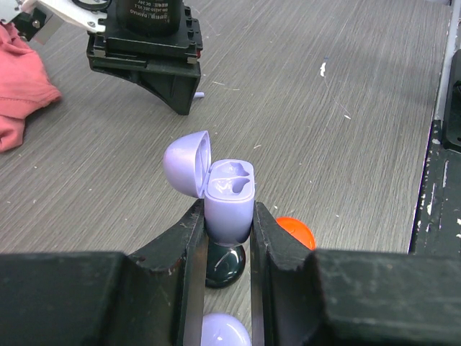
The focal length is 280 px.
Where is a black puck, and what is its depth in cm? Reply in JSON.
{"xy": [225, 265], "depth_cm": 22.9}
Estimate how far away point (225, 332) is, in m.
0.203
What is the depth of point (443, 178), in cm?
30.3
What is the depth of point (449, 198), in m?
0.290
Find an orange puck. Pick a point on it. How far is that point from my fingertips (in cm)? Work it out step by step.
Where the fingertips would meet: pixel (226, 206), depth ≈ 14.9 cm
Orange puck: pixel (297, 229), depth ≈ 24.6 cm
Forward = object depth − fingertip depth = 24.6 − 14.9 = 9.7 cm
Right of the fingertips ≈ 6.0 cm
Down from the fingertips ≈ 3.1 cm
Distance = √(forward² + right² + down²) = √(9.7² + 6.0² + 3.1²) = 11.8 cm
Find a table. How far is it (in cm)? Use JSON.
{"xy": [346, 144], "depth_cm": 32.5}
